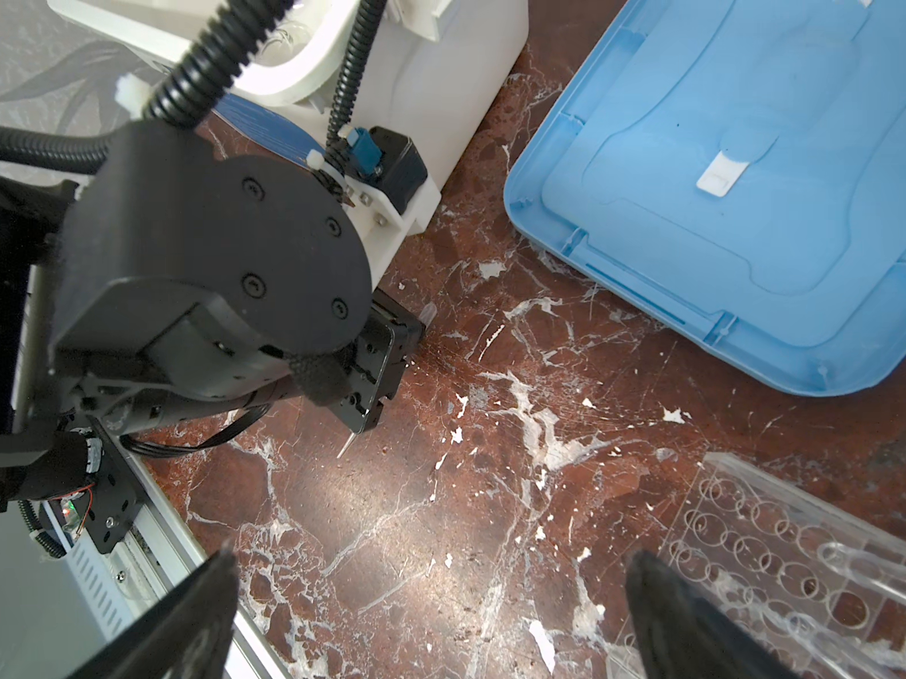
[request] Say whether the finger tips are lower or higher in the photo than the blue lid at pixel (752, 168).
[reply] Lower
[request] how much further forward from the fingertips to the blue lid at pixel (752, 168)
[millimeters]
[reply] 209 mm
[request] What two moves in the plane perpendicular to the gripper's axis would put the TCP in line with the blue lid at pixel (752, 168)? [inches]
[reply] Right 8.4 in; up 2.8 in
